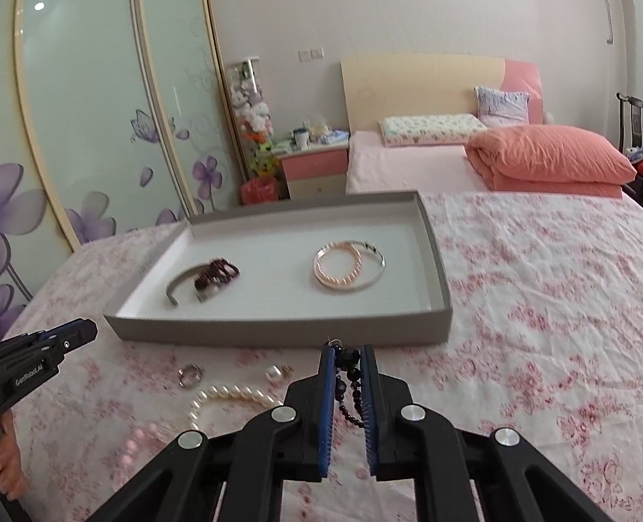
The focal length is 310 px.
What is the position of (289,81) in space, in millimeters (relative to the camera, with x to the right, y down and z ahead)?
(-259, -1314, 1949)

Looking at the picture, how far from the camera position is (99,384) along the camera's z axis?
0.737 ft

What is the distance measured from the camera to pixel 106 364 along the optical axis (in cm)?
24.6

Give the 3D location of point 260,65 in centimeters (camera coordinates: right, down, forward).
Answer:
(-47.8, -143.4, 188.3)

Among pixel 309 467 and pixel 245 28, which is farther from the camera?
pixel 245 28

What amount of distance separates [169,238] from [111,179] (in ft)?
3.418

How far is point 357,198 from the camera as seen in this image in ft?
1.213

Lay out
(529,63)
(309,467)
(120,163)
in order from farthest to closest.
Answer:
(529,63)
(120,163)
(309,467)

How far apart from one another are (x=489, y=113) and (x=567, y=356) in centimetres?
209.2

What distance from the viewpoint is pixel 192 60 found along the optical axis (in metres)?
1.566

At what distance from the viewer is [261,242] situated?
37.5 centimetres

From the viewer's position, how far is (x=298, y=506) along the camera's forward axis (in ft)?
0.423

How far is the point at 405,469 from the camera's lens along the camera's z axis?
0.059 meters

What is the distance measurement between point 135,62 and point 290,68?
114.9 cm

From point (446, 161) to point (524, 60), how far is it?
53.55 inches

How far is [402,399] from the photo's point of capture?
0.267 feet

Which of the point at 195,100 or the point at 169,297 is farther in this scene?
the point at 195,100

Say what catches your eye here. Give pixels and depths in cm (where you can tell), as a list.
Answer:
- black bead bracelet (350, 387)
- pink floral bedspread (571, 328): 18.0 cm
